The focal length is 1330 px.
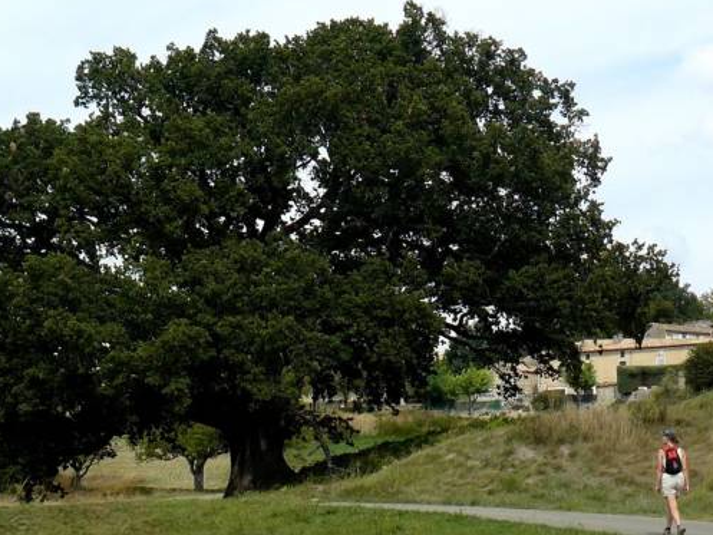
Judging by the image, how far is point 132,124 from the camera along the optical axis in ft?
126

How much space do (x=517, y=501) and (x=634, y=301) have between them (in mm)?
12976

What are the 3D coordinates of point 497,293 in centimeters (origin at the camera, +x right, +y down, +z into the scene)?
(407, 75, 3862)

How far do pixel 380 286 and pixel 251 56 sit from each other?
8.84 meters

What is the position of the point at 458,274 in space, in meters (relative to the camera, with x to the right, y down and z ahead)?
(2.82, 0.20, 36.90)

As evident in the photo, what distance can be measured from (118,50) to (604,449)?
19.4 metres

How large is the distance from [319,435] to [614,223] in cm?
1123

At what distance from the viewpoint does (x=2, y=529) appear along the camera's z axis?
2440cm

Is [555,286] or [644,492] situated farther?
[555,286]

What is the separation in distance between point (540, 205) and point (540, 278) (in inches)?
90.1

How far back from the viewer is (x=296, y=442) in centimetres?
6134

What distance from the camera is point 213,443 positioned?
230ft

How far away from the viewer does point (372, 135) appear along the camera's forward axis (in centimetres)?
3675

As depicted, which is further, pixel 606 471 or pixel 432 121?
pixel 432 121

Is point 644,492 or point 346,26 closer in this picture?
point 644,492

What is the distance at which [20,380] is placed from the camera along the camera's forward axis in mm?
35100

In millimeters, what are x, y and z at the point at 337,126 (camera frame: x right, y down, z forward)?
(-520, -3909, 37083)

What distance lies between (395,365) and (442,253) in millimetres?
4918

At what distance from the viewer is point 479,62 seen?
4132 cm

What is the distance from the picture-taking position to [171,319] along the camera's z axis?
112ft

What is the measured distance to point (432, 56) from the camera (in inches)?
1624
